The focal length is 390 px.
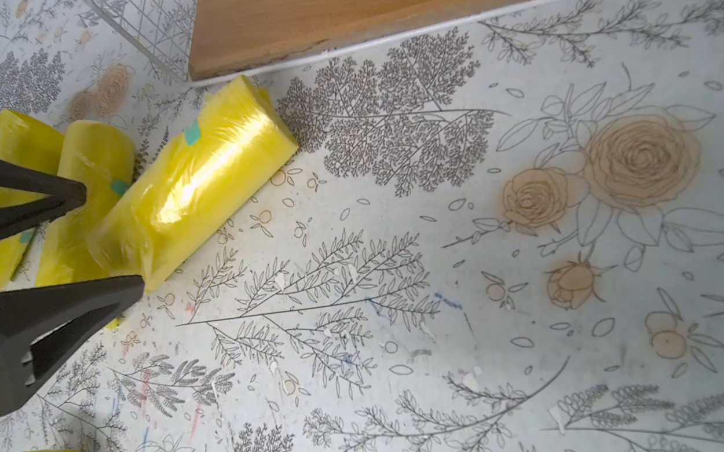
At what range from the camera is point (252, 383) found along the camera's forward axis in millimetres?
214

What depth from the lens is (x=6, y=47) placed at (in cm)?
40.8

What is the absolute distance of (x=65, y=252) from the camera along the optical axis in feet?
0.761

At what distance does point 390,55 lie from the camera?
236 mm

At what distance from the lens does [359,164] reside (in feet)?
0.742

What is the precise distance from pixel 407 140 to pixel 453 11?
0.212 ft

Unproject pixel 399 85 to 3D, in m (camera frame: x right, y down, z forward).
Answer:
(0.019, -0.071, 0.230)

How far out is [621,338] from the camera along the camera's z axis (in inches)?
6.56

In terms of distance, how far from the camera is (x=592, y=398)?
6.46 inches

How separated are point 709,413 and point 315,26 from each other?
9.93 inches

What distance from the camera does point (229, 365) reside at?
0.730 feet

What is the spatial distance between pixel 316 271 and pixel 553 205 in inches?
4.72

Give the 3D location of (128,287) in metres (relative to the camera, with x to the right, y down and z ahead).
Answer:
(-0.126, 0.031, 0.194)

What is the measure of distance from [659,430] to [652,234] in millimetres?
72

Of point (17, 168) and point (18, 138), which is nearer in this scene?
point (17, 168)

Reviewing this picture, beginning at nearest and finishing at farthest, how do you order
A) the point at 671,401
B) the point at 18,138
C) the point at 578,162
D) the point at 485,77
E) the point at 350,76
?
1. the point at 671,401
2. the point at 578,162
3. the point at 485,77
4. the point at 350,76
5. the point at 18,138

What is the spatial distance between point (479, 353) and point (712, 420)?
0.265ft

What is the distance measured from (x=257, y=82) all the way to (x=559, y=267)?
0.687 ft

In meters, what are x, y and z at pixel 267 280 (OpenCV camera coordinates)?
(-0.058, 0.031, 0.228)

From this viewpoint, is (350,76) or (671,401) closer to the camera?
(671,401)

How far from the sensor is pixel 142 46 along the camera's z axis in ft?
0.981

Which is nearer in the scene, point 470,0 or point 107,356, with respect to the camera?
point 470,0

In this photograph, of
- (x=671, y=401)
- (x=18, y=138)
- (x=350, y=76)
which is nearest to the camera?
(x=671, y=401)
